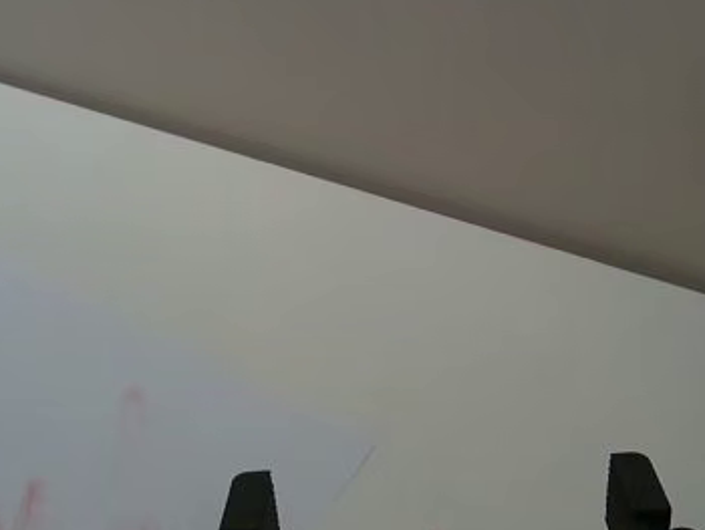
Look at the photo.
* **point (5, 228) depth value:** 32.6 cm
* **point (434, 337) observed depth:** 30.9 cm
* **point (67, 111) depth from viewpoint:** 39.8 cm
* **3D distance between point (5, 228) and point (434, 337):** 17.5 cm
